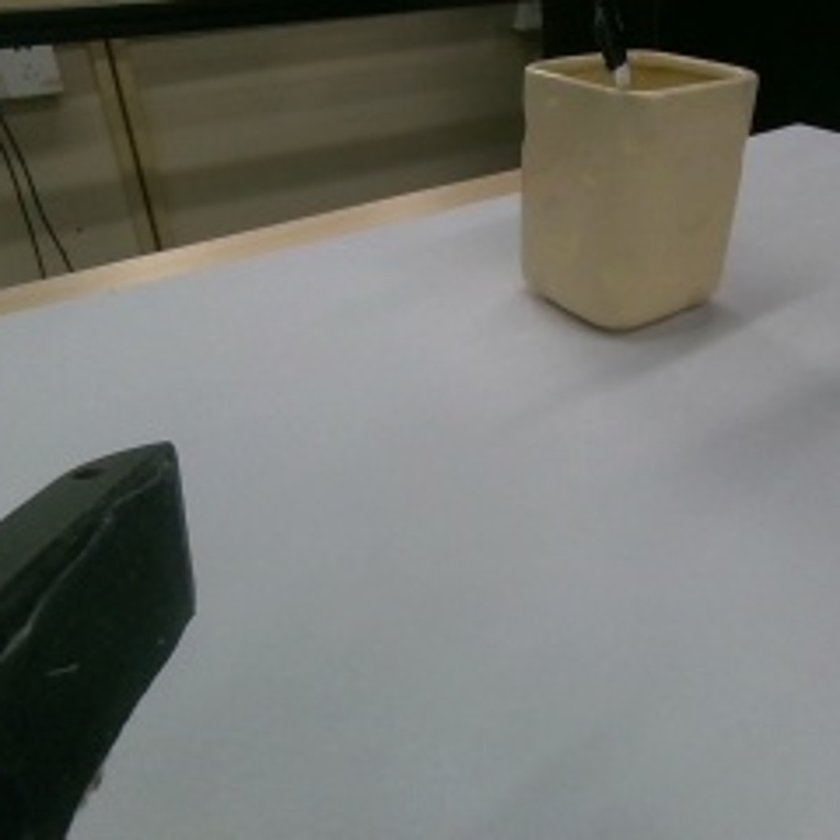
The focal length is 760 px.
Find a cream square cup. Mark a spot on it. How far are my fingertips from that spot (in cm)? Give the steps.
Where the fingertips would meet: pixel (535, 470), depth: about 11.4 cm
Cream square cup: pixel (631, 152), depth: about 30.5 cm
Forward = object depth - fingertip depth = 30.5 - 11.4 = 19.1 cm
Right of the fingertips: about 5.5 cm
Down from the fingertips: about -11.6 cm
Straight-line distance = sqrt(forward^2 + right^2 + down^2) = sqrt(19.1^2 + 5.5^2 + (-11.6)^2) = 23.0 cm
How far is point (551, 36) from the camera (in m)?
1.375
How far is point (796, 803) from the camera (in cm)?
17.3
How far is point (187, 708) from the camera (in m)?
0.195
